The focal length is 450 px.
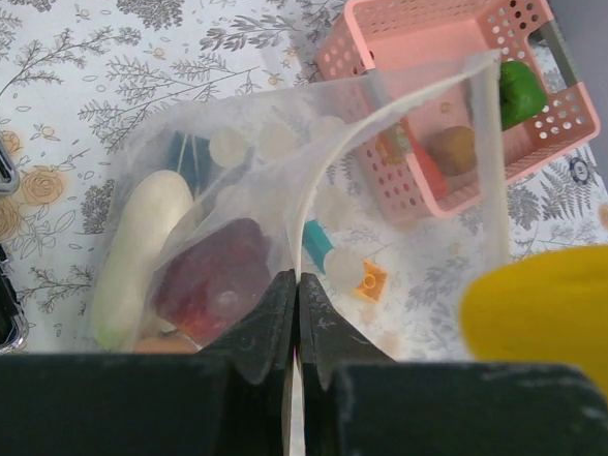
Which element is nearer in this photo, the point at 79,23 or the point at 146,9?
the point at 79,23

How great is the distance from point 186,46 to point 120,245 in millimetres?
204

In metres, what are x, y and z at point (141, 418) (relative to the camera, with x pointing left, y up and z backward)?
(0.011, -0.013, -0.031)

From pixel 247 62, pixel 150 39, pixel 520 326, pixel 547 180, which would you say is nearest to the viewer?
pixel 520 326

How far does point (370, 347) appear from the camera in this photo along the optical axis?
8.4cm

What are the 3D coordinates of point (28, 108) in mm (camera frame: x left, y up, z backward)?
(210, 91, -335)

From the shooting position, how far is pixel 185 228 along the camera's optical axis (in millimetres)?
292

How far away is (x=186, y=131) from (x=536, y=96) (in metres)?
0.386

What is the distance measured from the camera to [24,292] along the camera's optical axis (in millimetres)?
313

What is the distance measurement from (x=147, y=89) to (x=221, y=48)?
8.5 cm

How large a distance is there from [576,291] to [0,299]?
309mm

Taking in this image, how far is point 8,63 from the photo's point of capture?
1.096ft

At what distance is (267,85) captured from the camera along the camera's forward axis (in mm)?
428

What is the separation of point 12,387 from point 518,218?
59.3 centimetres

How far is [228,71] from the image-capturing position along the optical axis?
413 millimetres

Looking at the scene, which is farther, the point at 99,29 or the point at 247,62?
the point at 247,62

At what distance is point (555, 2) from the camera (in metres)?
0.661

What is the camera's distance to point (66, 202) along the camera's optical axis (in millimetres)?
335

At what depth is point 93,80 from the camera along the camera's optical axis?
0.359 metres

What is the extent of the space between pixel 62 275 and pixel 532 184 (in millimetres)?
541

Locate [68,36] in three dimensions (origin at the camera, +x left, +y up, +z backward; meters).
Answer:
(0.191, 0.156, -0.357)

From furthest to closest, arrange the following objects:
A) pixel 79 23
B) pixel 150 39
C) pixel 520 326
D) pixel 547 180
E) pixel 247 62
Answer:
pixel 547 180
pixel 247 62
pixel 150 39
pixel 79 23
pixel 520 326
